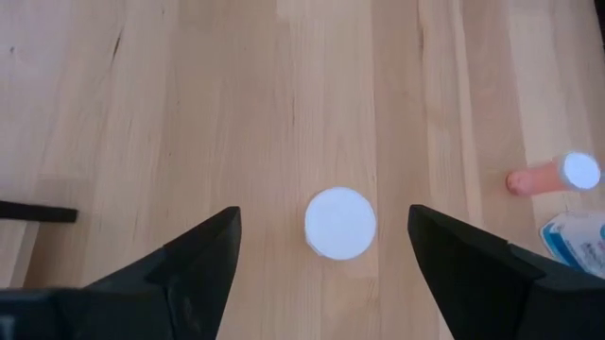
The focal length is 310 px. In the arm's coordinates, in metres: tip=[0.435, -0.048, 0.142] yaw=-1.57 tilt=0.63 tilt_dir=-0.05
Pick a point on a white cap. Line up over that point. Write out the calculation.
White cap: at (338, 217)
Going straight down, the gripper lands at: (311, 234)
Offset right in the picture ~ 0.017 m
Offset up in the picture ~ 0.010 m
Picture right, in the arm's axes = (cos(yaw), sin(yaw)) = (cos(-1.57), sin(-1.57)) = (0.001, -1.000)
Picture up, in the arm's axes = (-sin(yaw), cos(yaw)) = (1.000, 0.001)
Move = offset right * picture right + offset up * picture up = 0.017 * (0.001, -1.000) + 0.010 * (1.000, 0.001) = (0.010, -0.017) m
Goal = tip + move = (0.435, -0.048) + (0.010, -0.017) = (0.445, -0.065) m
Length of the move = sqrt(0.010**2 + (-0.017)**2) = 0.01972 m
Already lined up (within 0.02 m)? 0.01972 < 0.02, so yes
